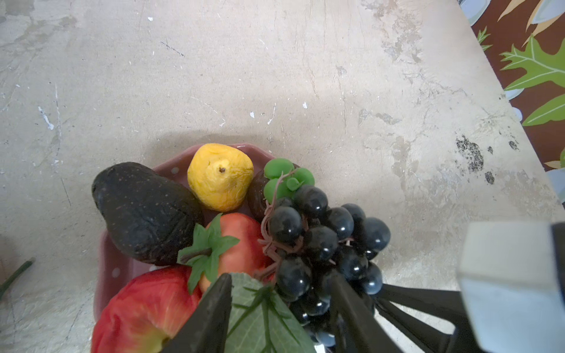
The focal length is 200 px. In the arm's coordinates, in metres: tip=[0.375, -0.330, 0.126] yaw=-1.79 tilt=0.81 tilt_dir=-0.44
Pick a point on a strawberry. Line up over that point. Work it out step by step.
Strawberry: at (241, 241)
Spot straight below the gripper: (279, 288)
Gap right in the picture ~ -0.017 m
Gap up in the picture ~ 0.021 m
Picture right, in the arm's axes = (cos(yaw), sin(yaw)) = (cos(-1.79), sin(-1.79)) = (-0.217, -0.976)
Picture up, in the arm's axes = (-sin(yaw), cos(yaw)) = (0.976, -0.217)
Move = gap right * picture right + gap up * picture up = -0.017 * (-0.217, -0.976) + 0.021 * (0.976, -0.217) = (0.024, 0.012) m
Goal = tip + move = (0.375, -0.330) + (0.024, 0.012) = (0.399, -0.318) m
Distance to move = sqrt(0.024**2 + 0.012**2) = 0.027 m
Lined up to begin with (within 0.02 m)? 0.027 >= 0.02, so no
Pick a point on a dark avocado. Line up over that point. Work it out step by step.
Dark avocado: at (143, 214)
Spot straight below the gripper: (279, 288)
Gap right in the picture ~ -0.080 m
Gap up in the picture ~ 0.037 m
Picture right, in the arm's axes = (cos(yaw), sin(yaw)) = (cos(-1.79), sin(-1.79)) = (-0.217, -0.976)
Picture up, in the arm's axes = (-sin(yaw), cos(yaw)) = (0.976, -0.217)
Move = gap right * picture right + gap up * picture up = -0.080 * (-0.217, -0.976) + 0.037 * (0.976, -0.217) = (0.053, 0.070) m
Goal = tip + move = (0.375, -0.330) + (0.053, 0.070) = (0.428, -0.260) m
Distance to move = sqrt(0.053**2 + 0.070**2) = 0.088 m
Lined up to begin with (within 0.02 m)? 0.088 >= 0.02, so no
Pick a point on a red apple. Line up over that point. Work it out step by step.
Red apple: at (146, 308)
Spot straight below the gripper: (279, 288)
Gap right in the picture ~ -0.067 m
Gap up in the picture ~ -0.012 m
Picture right, in the arm's axes = (cos(yaw), sin(yaw)) = (cos(-1.79), sin(-1.79)) = (-0.217, -0.976)
Picture up, in the arm's axes = (-sin(yaw), cos(yaw)) = (0.976, -0.217)
Move = gap right * picture right + gap up * picture up = -0.067 * (-0.217, -0.976) + (-0.012) * (0.976, -0.217) = (0.003, 0.068) m
Goal = tip + move = (0.375, -0.330) + (0.003, 0.068) = (0.378, -0.262) m
Distance to move = sqrt(0.003**2 + 0.068**2) = 0.068 m
Lined up to begin with (within 0.02 m)? 0.068 >= 0.02, so no
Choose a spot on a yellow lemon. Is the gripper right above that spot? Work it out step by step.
Yellow lemon: at (220, 177)
Spot straight below the gripper: (279, 288)
Gap right in the picture ~ -0.035 m
Gap up in the picture ~ 0.063 m
Picture right, in the arm's axes = (cos(yaw), sin(yaw)) = (cos(-1.79), sin(-1.79)) = (-0.217, -0.976)
Picture up, in the arm's axes = (-sin(yaw), cos(yaw)) = (0.976, -0.217)
Move = gap right * picture right + gap up * picture up = -0.035 * (-0.217, -0.976) + 0.063 * (0.976, -0.217) = (0.069, 0.020) m
Goal = tip + move = (0.375, -0.330) + (0.069, 0.020) = (0.444, -0.310) m
Distance to move = sqrt(0.069**2 + 0.020**2) = 0.072 m
Lined up (within 0.02 m)? 0.072 >= 0.02, so no
